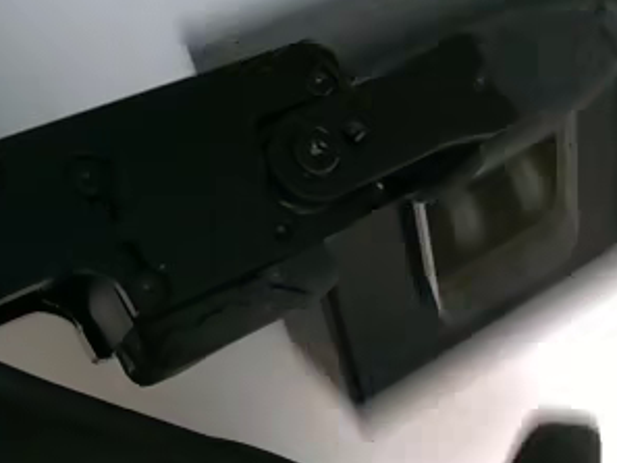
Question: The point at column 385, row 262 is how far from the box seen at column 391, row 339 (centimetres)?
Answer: About 1.8 centimetres.

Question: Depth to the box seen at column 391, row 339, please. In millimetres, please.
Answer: About 160 millimetres.

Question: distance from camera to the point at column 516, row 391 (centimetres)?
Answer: About 24.3 centimetres.

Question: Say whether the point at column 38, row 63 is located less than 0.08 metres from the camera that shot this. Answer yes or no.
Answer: No.

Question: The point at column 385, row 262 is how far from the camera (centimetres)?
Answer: About 15.2 centimetres.

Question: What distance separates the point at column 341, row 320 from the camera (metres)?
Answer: About 0.153 metres.

